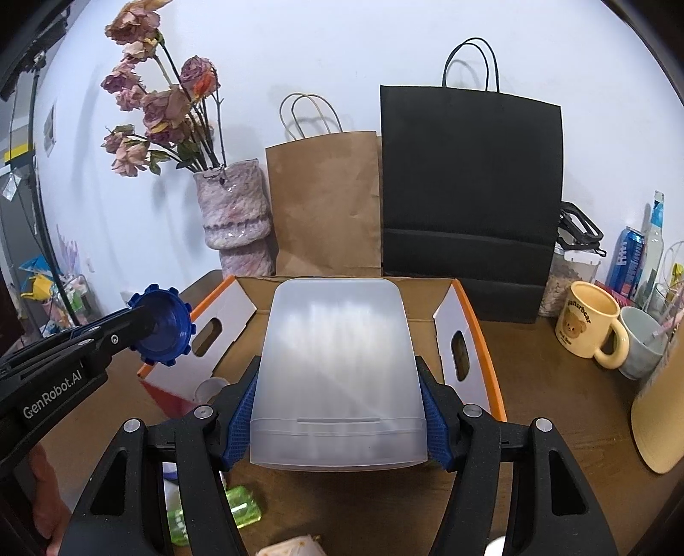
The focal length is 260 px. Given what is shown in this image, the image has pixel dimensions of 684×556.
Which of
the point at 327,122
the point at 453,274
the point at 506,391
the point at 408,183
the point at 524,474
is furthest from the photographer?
the point at 327,122

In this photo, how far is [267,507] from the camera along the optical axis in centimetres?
15.5

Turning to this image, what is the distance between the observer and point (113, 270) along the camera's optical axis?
0.856 meters

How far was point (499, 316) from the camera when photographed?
1.109 ft

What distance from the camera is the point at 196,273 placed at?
66.2 cm

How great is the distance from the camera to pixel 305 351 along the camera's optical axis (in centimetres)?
9.7

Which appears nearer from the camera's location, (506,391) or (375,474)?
(375,474)

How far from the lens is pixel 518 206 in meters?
0.266

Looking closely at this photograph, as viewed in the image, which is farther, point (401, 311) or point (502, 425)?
point (401, 311)

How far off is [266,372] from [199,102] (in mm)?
304

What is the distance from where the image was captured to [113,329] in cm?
10.1

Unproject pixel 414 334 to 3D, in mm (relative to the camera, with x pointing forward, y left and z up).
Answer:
(336, -101, -59)

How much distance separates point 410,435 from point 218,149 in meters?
0.587

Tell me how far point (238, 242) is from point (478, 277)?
0.380 meters

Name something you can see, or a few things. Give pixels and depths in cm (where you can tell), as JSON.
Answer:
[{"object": "yellow mug", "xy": [592, 321]}, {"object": "frosted plastic container", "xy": [338, 377], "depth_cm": 8.8}, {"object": "grey cup", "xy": [640, 341]}, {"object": "blue lid", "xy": [165, 327], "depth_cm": 14.8}]

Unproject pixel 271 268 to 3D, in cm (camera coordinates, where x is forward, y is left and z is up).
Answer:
(50.4, 13.2, 4.3)

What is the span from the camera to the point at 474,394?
18.9 cm

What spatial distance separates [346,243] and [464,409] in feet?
1.165
